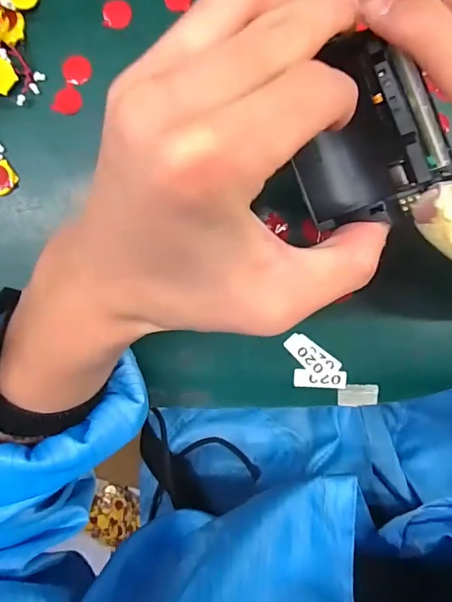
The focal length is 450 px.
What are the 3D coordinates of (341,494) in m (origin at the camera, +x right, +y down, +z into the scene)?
(0.078, 0.128, 0.318)

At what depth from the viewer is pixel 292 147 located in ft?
0.381

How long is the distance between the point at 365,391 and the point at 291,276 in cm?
15.7

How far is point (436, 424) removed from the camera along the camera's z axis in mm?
423

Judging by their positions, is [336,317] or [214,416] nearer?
[336,317]

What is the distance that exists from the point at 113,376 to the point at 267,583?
5.36 inches

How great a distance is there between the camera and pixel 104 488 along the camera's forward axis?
33.29 inches

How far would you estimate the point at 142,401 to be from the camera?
0.784ft

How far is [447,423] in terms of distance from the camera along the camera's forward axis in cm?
42.5

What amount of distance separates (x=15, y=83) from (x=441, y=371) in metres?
0.294

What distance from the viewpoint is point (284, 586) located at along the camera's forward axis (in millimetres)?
260

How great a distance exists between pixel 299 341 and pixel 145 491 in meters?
0.286

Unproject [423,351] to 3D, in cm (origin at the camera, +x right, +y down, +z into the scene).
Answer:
(11.3, 2.7, 25.9)

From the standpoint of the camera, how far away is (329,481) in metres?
0.322

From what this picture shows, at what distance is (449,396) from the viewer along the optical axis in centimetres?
44.6

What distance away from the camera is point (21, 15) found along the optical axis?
24.4 centimetres

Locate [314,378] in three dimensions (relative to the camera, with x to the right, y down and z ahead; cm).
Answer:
(5.2, 4.4, 26.9)

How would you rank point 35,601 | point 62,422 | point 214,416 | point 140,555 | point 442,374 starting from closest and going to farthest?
point 62,422 < point 35,601 < point 442,374 < point 140,555 < point 214,416

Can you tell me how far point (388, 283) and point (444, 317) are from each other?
0.035m

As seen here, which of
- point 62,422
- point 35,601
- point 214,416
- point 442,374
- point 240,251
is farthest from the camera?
point 214,416

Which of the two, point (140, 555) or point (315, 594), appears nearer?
point (315, 594)

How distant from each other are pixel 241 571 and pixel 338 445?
192mm

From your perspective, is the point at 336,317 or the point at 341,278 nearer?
the point at 341,278
